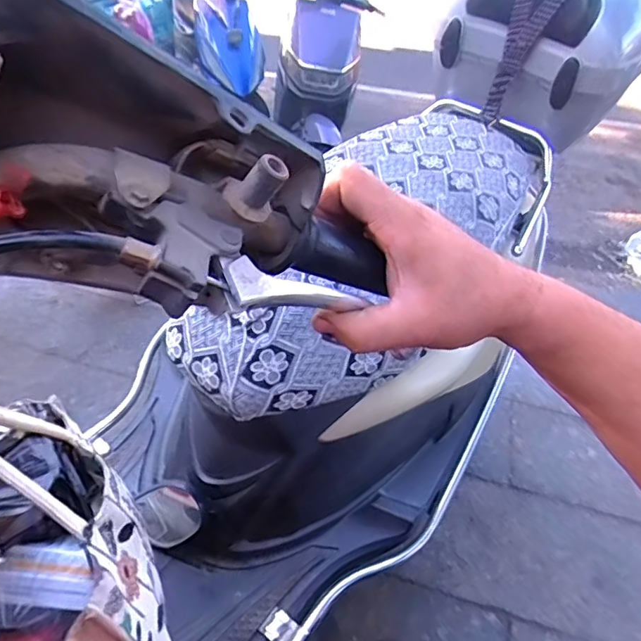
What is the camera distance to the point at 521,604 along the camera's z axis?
103.9 cm

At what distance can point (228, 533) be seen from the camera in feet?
2.448

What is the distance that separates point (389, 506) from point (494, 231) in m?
0.440

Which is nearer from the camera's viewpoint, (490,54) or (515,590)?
(490,54)

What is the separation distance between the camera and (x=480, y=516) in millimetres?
1174

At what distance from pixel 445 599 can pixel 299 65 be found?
8.158 feet

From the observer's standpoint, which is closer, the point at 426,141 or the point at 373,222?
the point at 373,222

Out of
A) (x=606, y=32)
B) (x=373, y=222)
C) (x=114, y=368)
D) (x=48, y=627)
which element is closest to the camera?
(x=373, y=222)

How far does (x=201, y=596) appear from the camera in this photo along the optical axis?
727 mm

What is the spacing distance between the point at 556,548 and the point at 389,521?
0.594m

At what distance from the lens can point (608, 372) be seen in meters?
0.317

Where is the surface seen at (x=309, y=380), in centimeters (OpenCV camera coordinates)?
(-1.2, 6.9, 60.4)

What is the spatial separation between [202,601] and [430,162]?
72.5 cm

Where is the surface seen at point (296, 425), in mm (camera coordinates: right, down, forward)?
(-31, 136, 684)

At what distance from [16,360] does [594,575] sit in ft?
5.074

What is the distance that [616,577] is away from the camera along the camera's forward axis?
1094 mm

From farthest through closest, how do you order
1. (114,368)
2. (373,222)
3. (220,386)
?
1. (114,368)
2. (220,386)
3. (373,222)

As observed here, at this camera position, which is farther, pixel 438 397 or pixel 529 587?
pixel 529 587

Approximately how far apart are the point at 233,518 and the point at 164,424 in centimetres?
23.2

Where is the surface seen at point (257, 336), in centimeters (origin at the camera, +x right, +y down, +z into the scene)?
(-6.9, 1.7, 57.0)

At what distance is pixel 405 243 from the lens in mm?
294

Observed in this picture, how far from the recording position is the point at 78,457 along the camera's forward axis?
49.6 cm

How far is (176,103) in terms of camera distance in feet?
0.723
